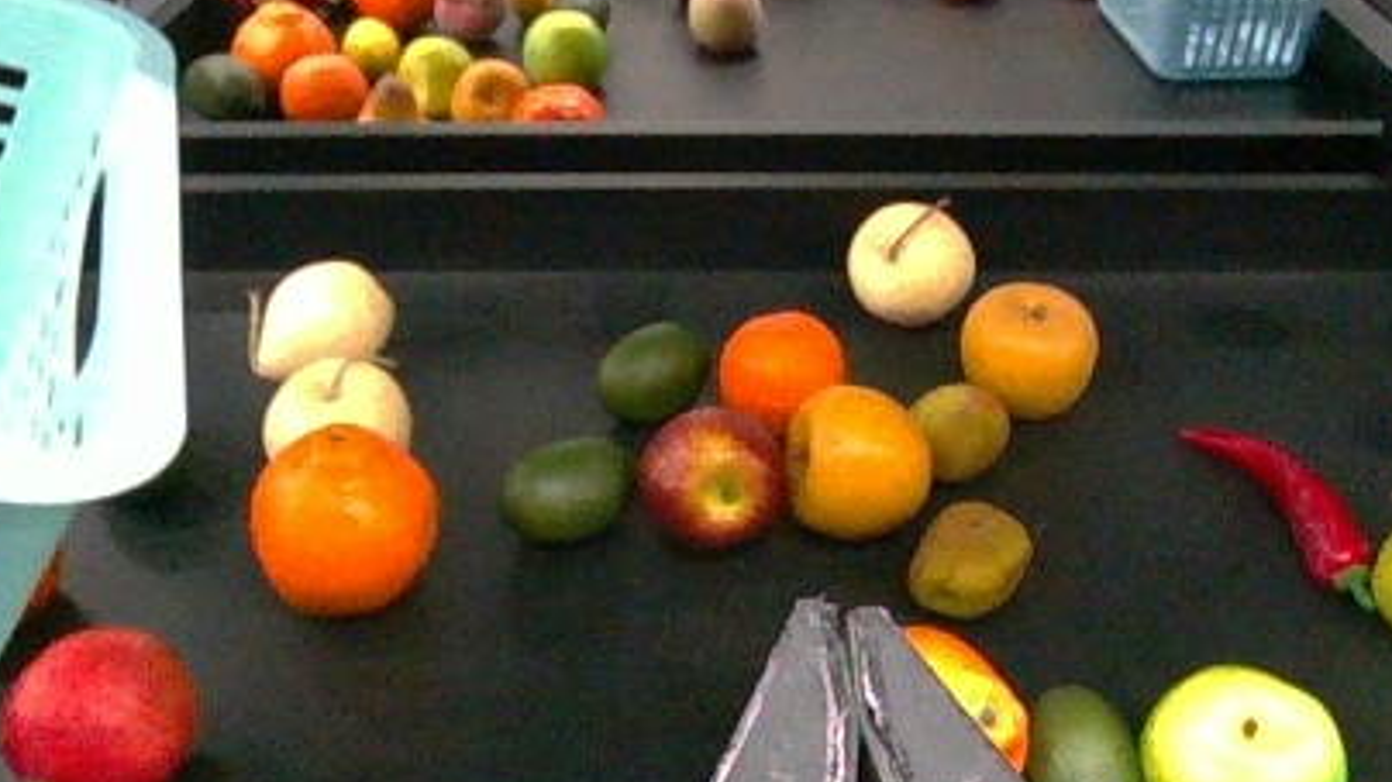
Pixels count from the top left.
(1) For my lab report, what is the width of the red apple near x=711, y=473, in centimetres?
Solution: 8.0 cm
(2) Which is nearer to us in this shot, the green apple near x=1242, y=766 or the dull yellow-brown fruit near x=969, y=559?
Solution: The green apple
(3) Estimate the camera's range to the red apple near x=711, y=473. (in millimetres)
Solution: 742 mm
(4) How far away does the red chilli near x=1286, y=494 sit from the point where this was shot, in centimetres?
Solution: 78.0 cm
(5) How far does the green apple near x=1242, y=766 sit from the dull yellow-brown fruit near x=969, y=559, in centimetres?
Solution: 17.7 cm
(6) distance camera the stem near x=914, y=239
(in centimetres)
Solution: 95.1 cm
